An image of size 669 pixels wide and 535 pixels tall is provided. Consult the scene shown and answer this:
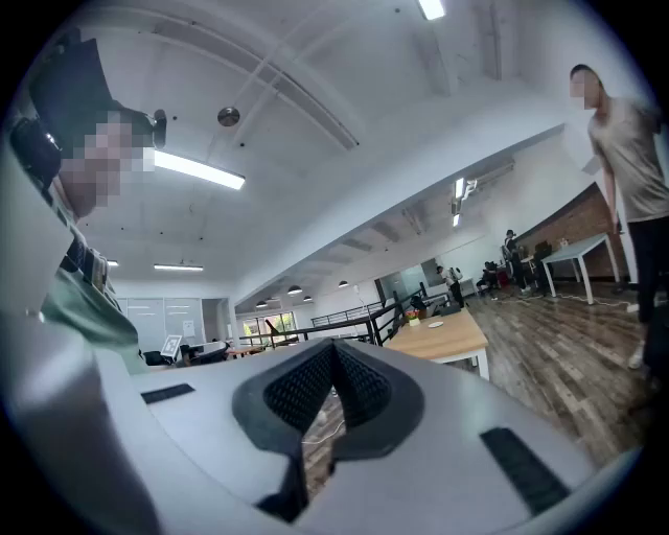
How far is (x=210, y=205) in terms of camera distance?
2744 mm

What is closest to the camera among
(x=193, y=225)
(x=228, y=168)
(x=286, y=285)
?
(x=228, y=168)

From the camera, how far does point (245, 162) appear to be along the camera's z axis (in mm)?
2134

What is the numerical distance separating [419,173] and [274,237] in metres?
3.049

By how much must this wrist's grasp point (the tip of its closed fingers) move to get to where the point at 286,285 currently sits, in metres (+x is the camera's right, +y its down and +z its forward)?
(-1.882, 0.776, 6.064)

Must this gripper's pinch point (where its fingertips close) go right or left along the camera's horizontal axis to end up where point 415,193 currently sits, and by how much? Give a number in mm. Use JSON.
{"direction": "right", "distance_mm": 923}

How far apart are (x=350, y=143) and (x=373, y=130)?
41.3 centimetres

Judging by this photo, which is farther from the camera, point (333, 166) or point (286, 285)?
point (286, 285)

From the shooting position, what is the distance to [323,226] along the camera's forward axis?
2.451 meters

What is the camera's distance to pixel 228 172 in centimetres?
143.4

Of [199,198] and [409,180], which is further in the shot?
[199,198]

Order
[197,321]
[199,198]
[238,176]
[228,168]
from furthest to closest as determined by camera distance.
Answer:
1. [197,321]
2. [199,198]
3. [228,168]
4. [238,176]

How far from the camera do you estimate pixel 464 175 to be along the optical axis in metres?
1.324

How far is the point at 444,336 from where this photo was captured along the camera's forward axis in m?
1.017

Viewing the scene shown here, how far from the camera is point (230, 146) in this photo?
177.6 centimetres

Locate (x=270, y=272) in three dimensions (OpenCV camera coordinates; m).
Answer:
(-1.417, 0.156, 3.368)

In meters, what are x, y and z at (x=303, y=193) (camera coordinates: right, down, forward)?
(-0.578, -1.363, 2.836)

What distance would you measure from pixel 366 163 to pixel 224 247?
4608mm

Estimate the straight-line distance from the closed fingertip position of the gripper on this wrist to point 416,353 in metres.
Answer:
1.162

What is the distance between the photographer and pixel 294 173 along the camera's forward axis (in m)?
2.657

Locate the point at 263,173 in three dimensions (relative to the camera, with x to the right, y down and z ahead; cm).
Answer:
(-126.2, -164.7, 248.5)

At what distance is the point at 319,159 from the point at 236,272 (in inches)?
178.95

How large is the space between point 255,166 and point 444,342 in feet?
11.050

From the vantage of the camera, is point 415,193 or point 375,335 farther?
point 375,335

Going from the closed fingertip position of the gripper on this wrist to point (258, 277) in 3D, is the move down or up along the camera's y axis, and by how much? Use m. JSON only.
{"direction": "down", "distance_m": 0.255}

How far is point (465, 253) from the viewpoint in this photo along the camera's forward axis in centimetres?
502.9

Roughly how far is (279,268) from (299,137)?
7.792 ft
